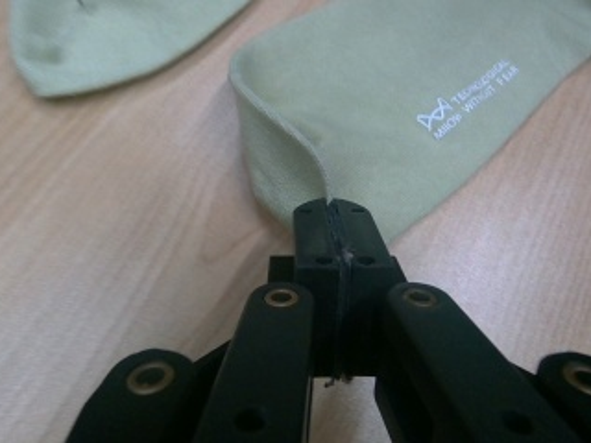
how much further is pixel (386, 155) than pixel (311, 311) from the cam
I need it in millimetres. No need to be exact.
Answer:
44 millimeters, approximately.
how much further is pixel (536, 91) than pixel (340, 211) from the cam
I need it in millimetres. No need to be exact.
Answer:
42 millimeters, approximately.
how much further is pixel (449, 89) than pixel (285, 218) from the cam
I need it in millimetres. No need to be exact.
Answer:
23 millimeters, approximately.
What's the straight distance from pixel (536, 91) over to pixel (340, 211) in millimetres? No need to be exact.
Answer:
My estimate is 93 millimeters.
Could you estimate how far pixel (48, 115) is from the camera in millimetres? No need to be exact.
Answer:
Somewhere near 126 millimeters.
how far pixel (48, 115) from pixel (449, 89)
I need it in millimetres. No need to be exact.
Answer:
Somewhere around 126 millimeters.
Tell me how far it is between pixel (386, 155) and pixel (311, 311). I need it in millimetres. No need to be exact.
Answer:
They're about 60 millimeters apart.
